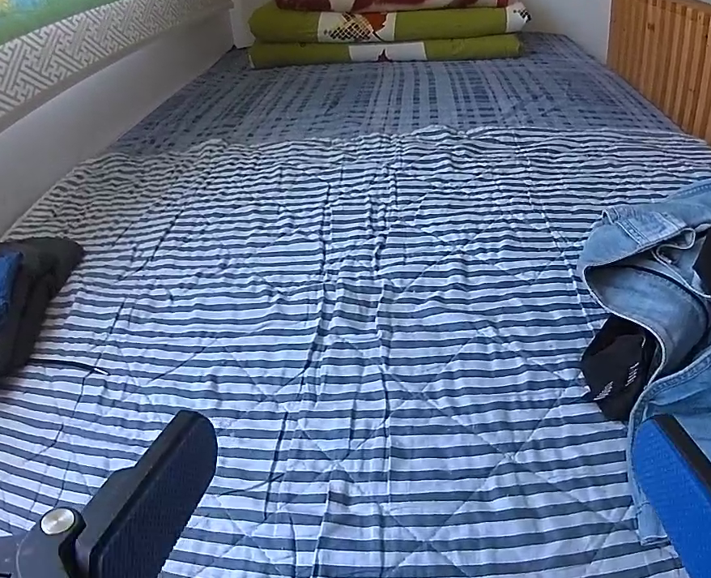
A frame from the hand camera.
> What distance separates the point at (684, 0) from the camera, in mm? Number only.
909
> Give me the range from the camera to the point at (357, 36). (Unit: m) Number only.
1.370
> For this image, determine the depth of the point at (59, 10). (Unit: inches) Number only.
31.5
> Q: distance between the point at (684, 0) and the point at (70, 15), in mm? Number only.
1467
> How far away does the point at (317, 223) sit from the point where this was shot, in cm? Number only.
68.4
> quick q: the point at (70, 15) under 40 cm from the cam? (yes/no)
no
